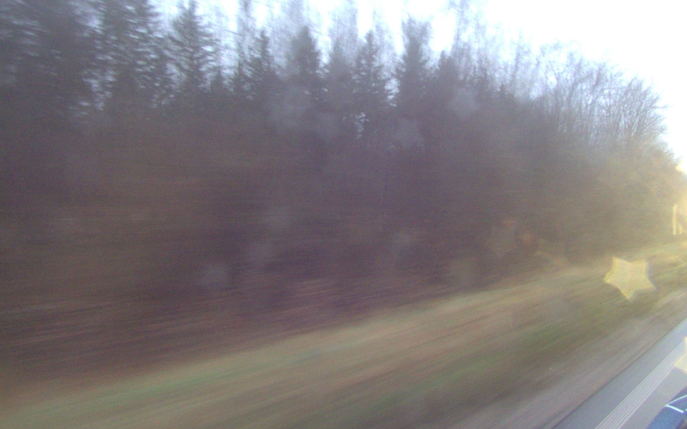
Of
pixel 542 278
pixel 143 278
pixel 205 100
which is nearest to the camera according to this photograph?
pixel 205 100

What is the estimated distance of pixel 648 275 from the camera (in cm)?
805

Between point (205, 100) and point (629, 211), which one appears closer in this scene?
point (205, 100)

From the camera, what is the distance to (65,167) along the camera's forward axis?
582 cm

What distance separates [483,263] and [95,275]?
10165mm

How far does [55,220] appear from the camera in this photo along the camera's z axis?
6.31 m

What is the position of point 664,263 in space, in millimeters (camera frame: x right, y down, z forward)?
(8031, 1189, 10121)

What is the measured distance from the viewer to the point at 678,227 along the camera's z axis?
21131 mm

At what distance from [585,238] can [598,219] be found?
3859 mm

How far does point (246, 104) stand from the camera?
6.86 metres

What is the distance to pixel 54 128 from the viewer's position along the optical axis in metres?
6.57

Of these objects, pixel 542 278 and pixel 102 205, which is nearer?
pixel 102 205

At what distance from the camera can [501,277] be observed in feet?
40.3

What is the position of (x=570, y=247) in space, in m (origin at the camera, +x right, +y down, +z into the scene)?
(8.66, 1.18, 15.46)

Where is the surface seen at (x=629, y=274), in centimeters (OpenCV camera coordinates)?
(599, 121, 851)

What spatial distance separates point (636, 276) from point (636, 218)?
49.1ft

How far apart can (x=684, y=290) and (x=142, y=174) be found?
30.4ft

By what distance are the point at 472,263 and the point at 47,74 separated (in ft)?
36.8

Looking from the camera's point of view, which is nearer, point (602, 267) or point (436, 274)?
point (602, 267)

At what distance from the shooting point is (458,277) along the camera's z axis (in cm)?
1266

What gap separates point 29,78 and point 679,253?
53.6 ft

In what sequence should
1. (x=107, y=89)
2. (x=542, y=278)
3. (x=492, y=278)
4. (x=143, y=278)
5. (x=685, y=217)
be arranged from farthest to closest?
(x=685, y=217) > (x=492, y=278) > (x=542, y=278) > (x=143, y=278) > (x=107, y=89)

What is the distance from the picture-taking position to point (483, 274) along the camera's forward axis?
1254 centimetres
